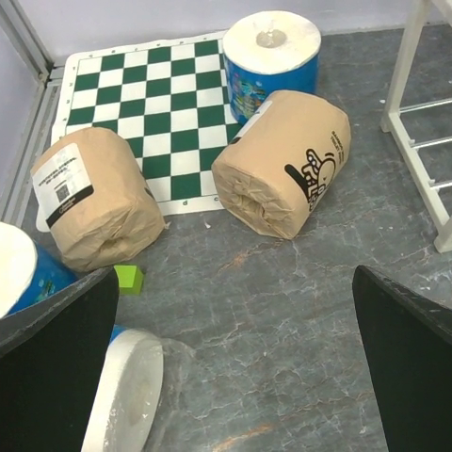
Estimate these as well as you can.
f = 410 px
Q1. Passing an item from the spot of the tan paper-wrapped roll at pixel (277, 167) to the spot of the small green block at pixel (130, 275), which image direction does it move: left or right?
A1. Left.

Q2. Which side of the small green block at pixel (130, 275) would you tap to send it toward the middle of the picture, left or right?
A2. Left.

Q3. Cropping slivers off the image's upper edge, which object is lost sooner, the tan paper-wrapped roll or the small green block at pixel (130, 275)?
A3. The tan paper-wrapped roll.

Q4. If this photo were flipped upside down, would the small green block at pixel (130, 275) appear above the tan paper-wrapped roll?
A4. Yes.

